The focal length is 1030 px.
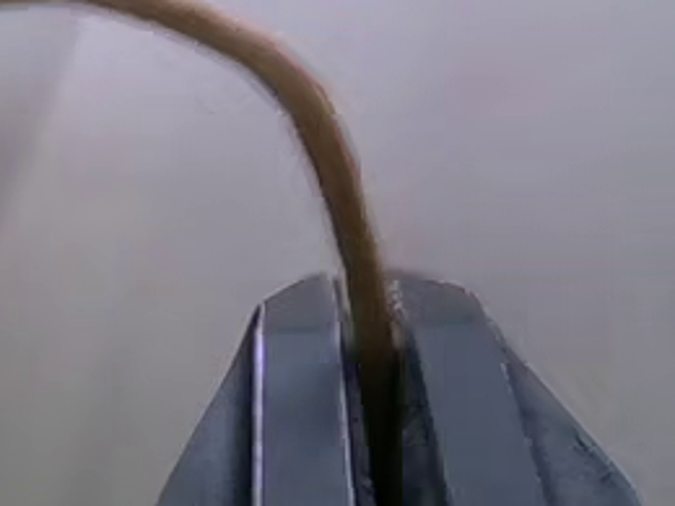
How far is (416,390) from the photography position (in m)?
0.076

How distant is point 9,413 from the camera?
15.8cm

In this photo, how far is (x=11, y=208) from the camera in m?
0.176

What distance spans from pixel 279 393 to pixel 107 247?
95mm

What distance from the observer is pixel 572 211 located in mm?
139

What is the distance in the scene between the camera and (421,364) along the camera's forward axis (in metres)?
0.078

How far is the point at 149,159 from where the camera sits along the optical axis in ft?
0.556

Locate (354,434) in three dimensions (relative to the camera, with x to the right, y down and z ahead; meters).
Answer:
(0.001, 0.013, 0.073)

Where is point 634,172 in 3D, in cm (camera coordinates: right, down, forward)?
(3.9, -1.1, 13.8)

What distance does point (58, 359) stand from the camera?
0.158 m

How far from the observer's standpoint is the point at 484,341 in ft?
0.265

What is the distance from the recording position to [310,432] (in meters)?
0.073

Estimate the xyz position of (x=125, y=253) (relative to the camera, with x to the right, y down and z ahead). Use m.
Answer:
(-0.034, 0.000, 0.162)

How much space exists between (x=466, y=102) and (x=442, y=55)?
0.033 ft

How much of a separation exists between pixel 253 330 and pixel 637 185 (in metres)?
0.072
